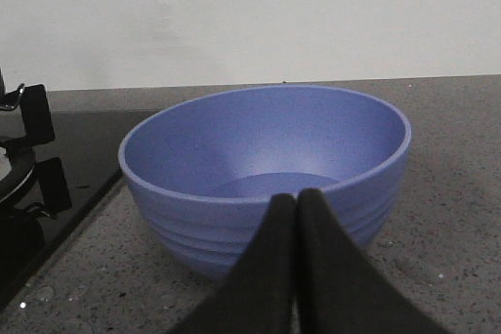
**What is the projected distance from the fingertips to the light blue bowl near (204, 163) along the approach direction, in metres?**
0.175

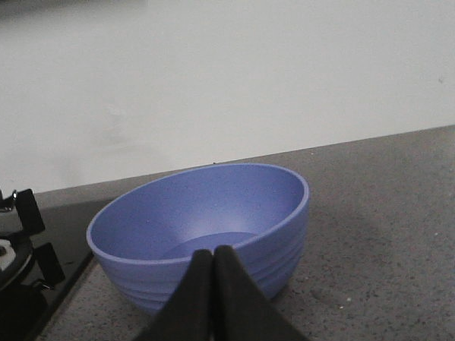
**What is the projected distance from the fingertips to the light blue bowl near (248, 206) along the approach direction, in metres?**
0.182

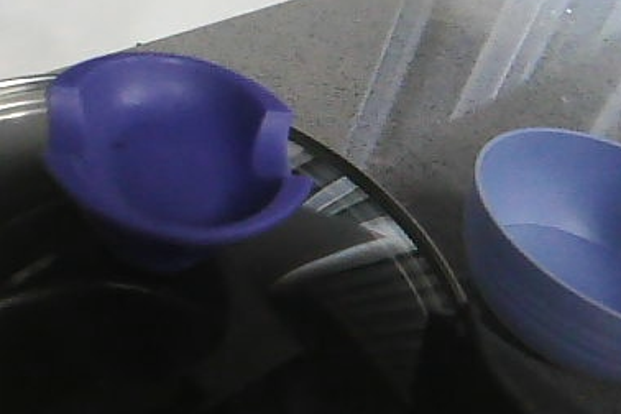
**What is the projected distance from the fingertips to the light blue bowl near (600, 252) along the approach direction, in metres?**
0.295

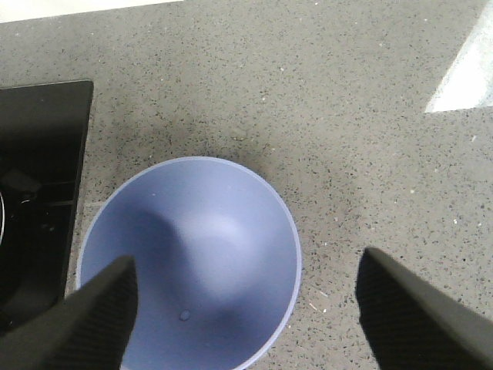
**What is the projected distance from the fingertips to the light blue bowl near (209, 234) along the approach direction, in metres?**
0.183

